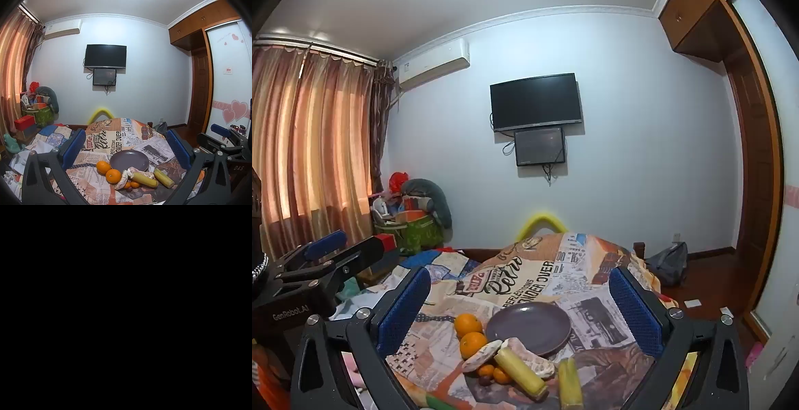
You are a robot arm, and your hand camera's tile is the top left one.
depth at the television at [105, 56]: 1.52 m
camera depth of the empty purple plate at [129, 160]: 0.43 m
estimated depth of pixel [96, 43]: 1.51 m
